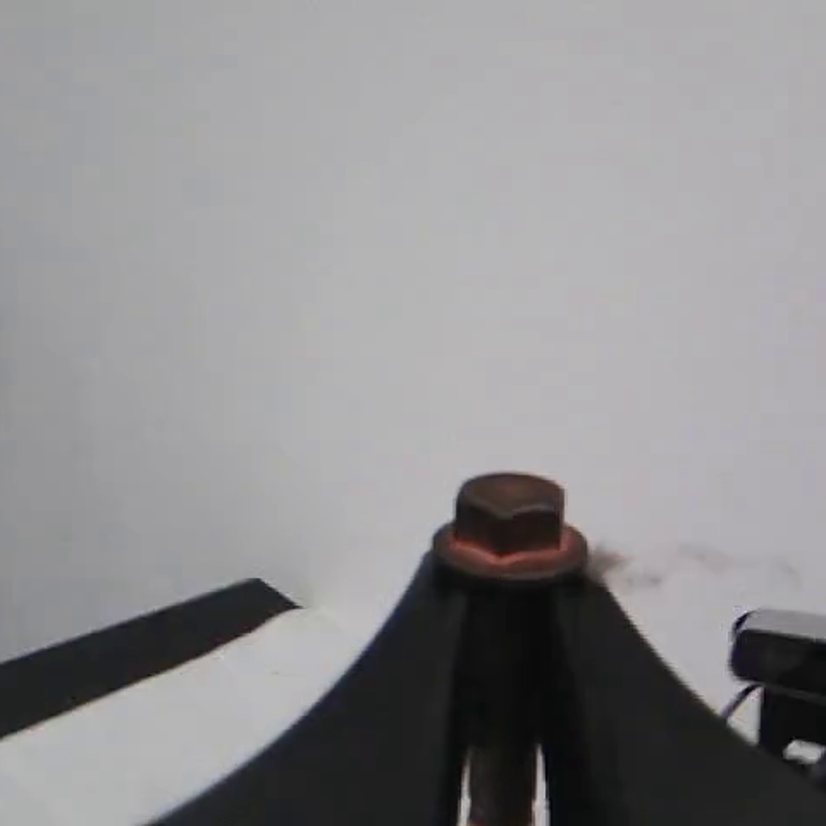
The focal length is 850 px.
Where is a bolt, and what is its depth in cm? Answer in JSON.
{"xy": [506, 511], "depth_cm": 10.2}
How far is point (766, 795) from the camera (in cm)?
6.4
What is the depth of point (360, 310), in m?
0.685
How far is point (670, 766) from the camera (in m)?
0.069
